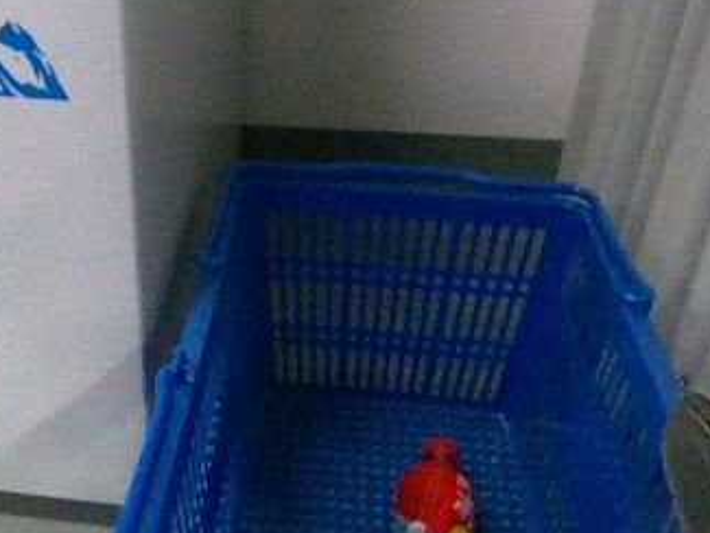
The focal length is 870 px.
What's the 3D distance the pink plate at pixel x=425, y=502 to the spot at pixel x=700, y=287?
pink plate not found

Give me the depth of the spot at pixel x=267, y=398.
84.2 cm

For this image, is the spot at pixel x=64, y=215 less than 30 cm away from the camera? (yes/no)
no

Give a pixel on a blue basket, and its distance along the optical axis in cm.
x=405, y=295, 83.1 cm

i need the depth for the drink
70.6 cm

